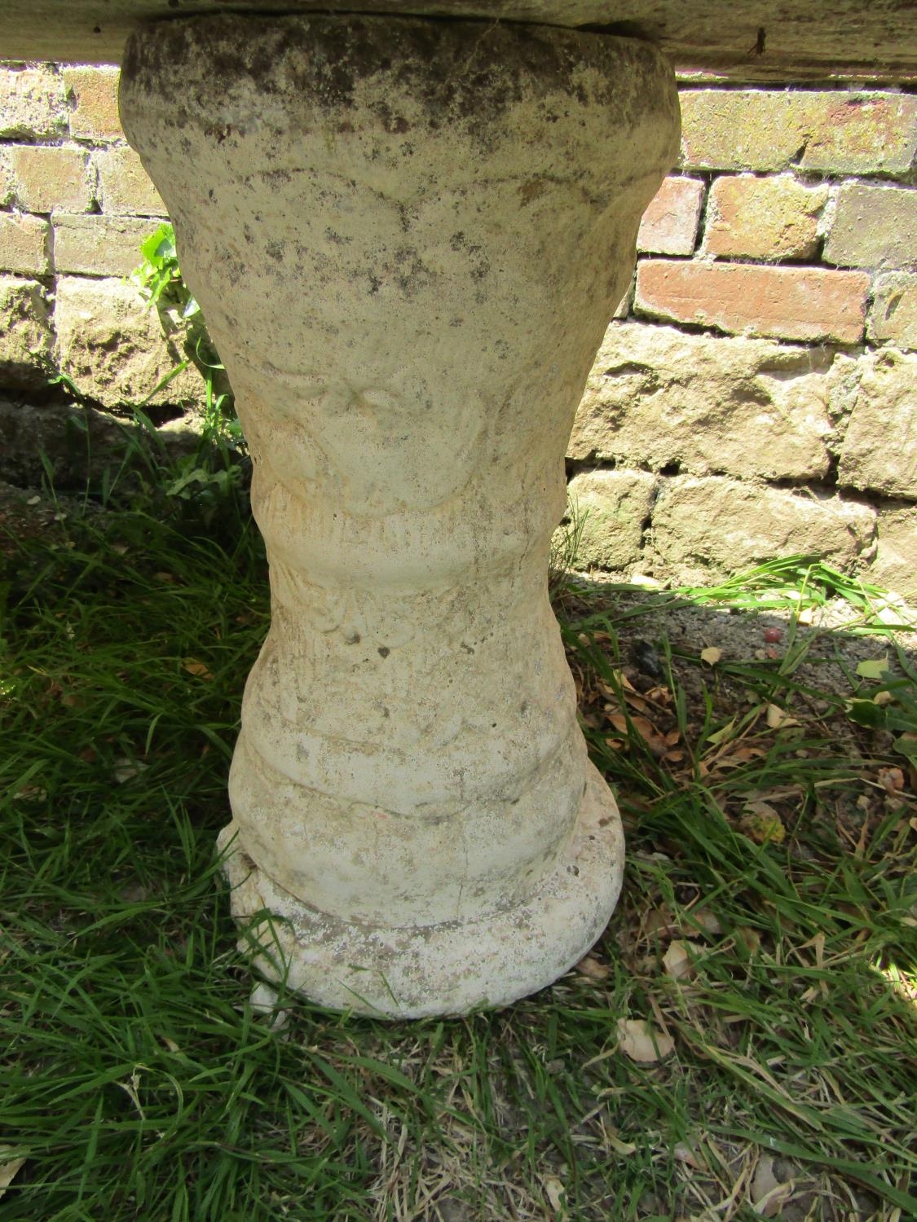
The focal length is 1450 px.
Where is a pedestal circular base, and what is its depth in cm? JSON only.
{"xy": [447, 945], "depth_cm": 99.7}
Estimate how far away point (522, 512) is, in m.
0.942
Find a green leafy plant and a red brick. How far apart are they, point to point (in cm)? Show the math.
Green leafy plant: pixel (195, 329), depth ≈ 144.4 cm
Red brick: pixel (756, 298), depth ≈ 133.5 cm
Offset across the image ≈ 53.7 cm
Depth offset = 144.4 - 133.5 = 10.9 cm
Distance = √(offset across the image² + depth offset²) = √(53.7² + 10.9²) = 54.8 cm
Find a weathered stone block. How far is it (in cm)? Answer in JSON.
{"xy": [704, 403], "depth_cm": 138.4}
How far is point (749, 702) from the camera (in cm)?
127.1
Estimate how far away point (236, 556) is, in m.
1.364
